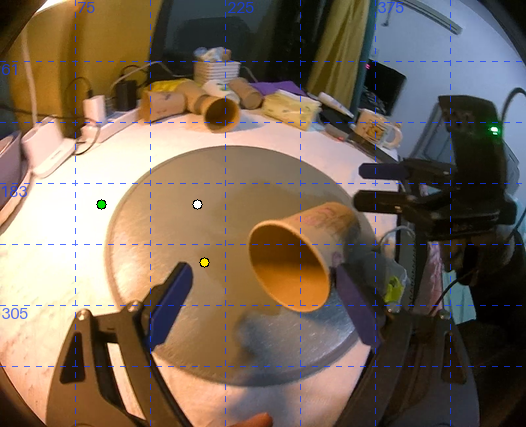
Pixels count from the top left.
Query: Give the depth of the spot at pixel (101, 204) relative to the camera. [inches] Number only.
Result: 7.4
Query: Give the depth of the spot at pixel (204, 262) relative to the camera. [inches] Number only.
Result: 6.6
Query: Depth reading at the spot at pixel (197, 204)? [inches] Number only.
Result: 8.5
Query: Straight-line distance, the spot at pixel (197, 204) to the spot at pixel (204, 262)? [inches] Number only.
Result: 2.9
